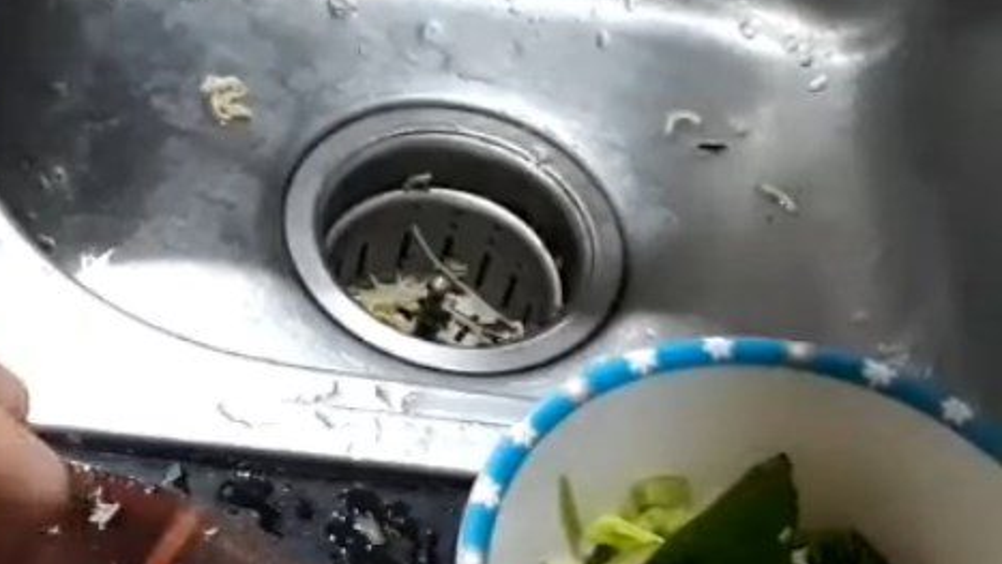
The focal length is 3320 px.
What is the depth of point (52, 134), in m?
1.07
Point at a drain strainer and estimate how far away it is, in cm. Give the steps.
Position in the image: (455, 241)
Edges: (288, 194), (619, 288)
Apparent size = √((619 − 288)² + (288 − 194)²) = 344 px
Real size ≈ 11.2 cm
Distance from the camera = focal length × real size ÷ apparent size = 3320 × 11.2 ÷ 344 = 108.1 cm
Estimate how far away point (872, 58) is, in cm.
110.1
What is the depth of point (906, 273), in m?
1.04
